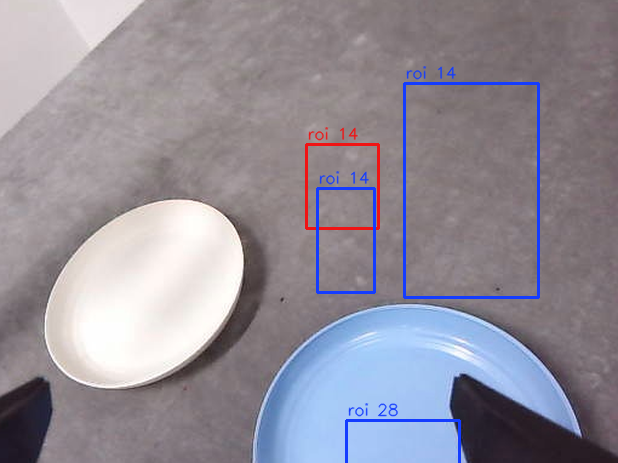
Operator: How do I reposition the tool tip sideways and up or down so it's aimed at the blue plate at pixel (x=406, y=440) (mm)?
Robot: right 103 millimeters, down 169 millimeters
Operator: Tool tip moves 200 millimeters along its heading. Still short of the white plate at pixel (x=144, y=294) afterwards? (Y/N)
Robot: Y
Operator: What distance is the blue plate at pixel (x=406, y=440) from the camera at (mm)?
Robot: 363 millimeters
